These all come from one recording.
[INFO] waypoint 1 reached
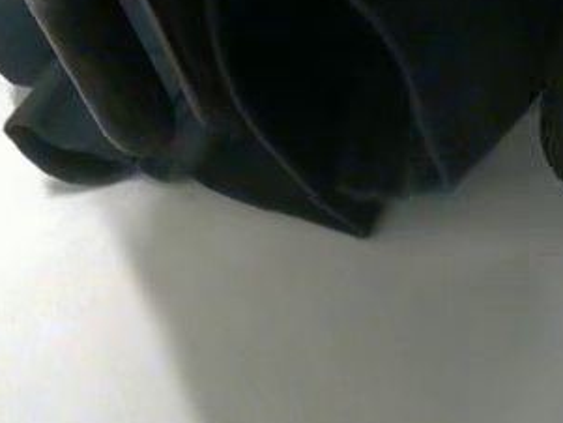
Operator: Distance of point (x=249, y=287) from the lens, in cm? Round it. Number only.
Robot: 24
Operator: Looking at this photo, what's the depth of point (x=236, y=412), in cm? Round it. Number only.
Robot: 21
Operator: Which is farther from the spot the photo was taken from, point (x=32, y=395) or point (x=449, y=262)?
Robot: point (x=32, y=395)
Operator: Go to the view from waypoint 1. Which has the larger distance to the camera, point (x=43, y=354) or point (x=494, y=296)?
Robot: point (x=43, y=354)
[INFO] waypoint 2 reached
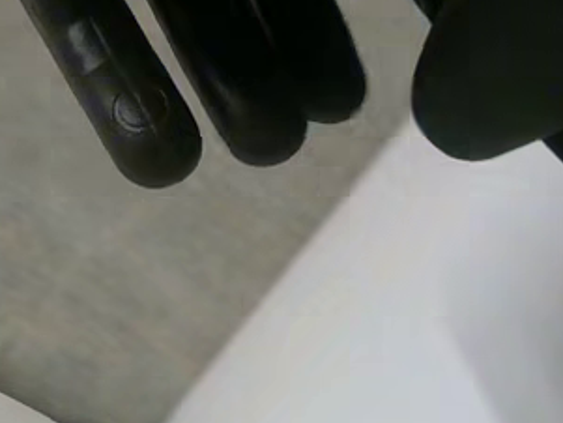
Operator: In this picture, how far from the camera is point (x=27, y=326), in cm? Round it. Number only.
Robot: 58
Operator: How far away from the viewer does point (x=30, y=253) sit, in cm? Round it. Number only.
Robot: 56
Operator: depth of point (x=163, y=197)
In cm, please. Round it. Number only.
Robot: 55
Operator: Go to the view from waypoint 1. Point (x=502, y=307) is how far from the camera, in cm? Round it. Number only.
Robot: 20
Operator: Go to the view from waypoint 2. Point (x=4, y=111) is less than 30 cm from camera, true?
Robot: No
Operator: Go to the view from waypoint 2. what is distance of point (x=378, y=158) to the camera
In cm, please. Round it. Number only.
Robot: 55
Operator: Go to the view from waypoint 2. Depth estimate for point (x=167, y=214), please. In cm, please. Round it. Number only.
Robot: 56
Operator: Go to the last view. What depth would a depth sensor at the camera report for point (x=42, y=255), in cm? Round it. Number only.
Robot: 56
